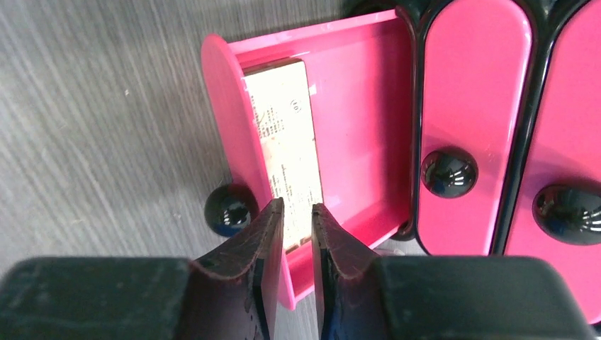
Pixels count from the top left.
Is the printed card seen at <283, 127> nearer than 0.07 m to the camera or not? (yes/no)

No.

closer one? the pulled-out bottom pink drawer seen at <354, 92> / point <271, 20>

point <271, 20>

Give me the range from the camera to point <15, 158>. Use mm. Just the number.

124

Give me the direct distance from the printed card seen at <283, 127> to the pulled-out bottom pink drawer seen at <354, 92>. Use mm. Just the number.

70

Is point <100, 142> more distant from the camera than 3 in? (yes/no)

Yes.

